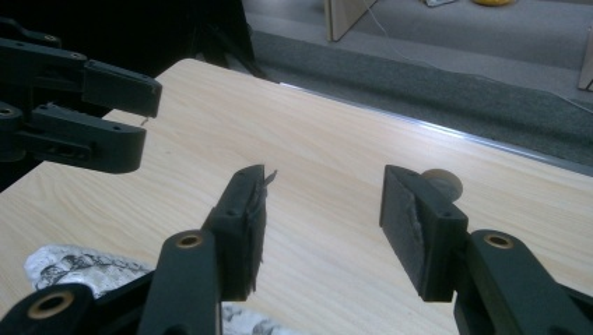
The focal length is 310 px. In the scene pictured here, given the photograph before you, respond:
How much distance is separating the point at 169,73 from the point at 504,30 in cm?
175.8

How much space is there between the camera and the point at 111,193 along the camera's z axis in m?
0.424

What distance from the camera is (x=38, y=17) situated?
0.903m

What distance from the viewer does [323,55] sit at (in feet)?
5.491

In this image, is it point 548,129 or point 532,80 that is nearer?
point 548,129

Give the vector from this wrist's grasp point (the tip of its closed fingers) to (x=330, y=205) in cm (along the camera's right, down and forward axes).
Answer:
(3.2, 3.9, 24.8)

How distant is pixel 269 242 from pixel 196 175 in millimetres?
152

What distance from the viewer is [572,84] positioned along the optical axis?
1281 mm

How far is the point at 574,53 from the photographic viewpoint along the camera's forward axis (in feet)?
4.582

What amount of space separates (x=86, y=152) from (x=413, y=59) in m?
1.666

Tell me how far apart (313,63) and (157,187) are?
4.567 feet

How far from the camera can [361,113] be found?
451 millimetres

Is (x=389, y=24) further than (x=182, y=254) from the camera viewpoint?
Yes

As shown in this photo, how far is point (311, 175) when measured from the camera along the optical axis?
39.3cm

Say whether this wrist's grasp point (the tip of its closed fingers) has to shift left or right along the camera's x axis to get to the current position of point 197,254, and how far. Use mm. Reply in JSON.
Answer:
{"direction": "left", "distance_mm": 29}

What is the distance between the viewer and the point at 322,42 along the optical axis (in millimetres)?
1752

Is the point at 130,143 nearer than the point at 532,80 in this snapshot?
Yes

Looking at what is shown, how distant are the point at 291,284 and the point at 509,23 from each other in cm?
196.6

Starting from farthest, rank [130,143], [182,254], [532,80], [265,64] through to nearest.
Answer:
[265,64] → [532,80] → [130,143] → [182,254]

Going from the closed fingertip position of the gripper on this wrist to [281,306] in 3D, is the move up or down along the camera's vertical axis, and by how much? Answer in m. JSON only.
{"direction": "down", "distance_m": 0.131}

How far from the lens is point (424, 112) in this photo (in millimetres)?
1313

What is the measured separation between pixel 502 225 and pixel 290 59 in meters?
1.560

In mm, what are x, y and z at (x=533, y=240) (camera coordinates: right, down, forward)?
(237, 74, 301)

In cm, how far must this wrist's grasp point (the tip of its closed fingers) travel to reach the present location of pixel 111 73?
13.9

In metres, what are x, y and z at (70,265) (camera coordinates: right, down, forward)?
(-0.103, 0.045, 0.138)

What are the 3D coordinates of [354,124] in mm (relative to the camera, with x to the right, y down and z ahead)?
(84, -61, 438)

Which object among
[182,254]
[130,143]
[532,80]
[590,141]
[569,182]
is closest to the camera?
[182,254]
